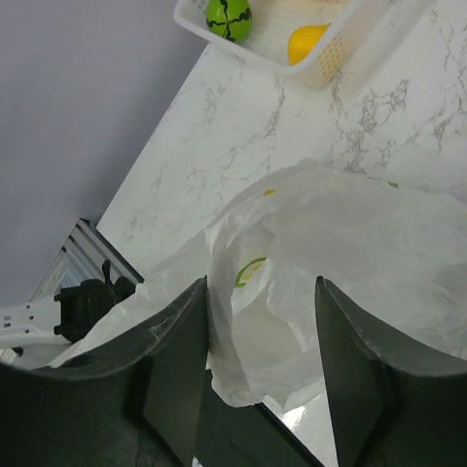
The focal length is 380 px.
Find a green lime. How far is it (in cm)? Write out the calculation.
Pixel: (229, 17)
Opposite edges: (206, 20), (251, 20)
Size in pixels = 251 - 206 = 45 px
Real size ~ 7.9 cm
Depth = focal length * real size / size in pixels = 380 * 7.9 / 45 = 66.7 cm
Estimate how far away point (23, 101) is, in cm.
64.9
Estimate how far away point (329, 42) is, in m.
0.49
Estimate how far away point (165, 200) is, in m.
0.71
